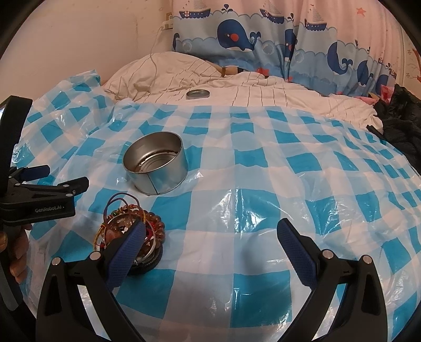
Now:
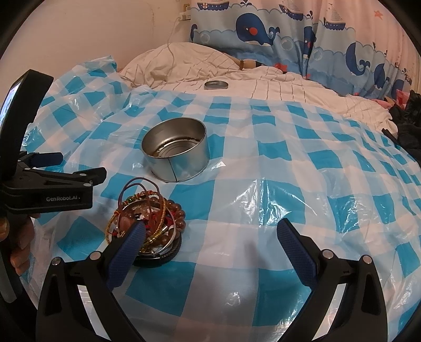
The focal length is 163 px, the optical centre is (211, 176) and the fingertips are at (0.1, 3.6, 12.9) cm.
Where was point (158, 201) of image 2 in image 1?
[139, 214]
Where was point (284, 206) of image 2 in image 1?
[259, 213]
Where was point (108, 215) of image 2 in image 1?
[95, 228]
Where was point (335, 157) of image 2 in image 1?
[314, 160]
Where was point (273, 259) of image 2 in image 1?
[248, 264]
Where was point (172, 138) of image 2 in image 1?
[153, 151]
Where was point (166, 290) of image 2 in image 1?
[150, 295]
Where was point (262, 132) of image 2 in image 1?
[239, 141]
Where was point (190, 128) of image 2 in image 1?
[169, 141]
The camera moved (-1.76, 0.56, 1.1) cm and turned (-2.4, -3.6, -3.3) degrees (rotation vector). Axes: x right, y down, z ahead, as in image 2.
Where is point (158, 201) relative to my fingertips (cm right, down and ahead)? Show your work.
In image 1: (139, 214)
Lens distortion: small
Without the rotation = (139, 214) rotated by (2.4, 3.6, 3.3) degrees = (150, 202)
Disparity in x = 150 - 158 = -8 px, too small to triangulate
Depth by eye ≈ 17.9 cm
Right of the camera ≈ -6.1 cm
Down from the camera ≈ 2.9 cm
Offset = (right, down, depth) - fingertips = (-6.1, 2.9, 17.9) - (0.1, 3.6, 12.9) = (-6.2, -0.7, 5.0) cm
Between the fingers? no
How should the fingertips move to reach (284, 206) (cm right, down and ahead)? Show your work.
In image 1: (259, 213)
Lens distortion: too large to triangulate
Depth by eye ≈ 17.9 cm
Right of the camera ≈ 8.8 cm
Down from the camera ≈ 3.6 cm
Offset = (right, down, depth) - fingertips = (8.8, 3.6, 17.9) - (0.1, 3.6, 12.9) = (8.7, 0.0, 5.0) cm
Between the fingers? no
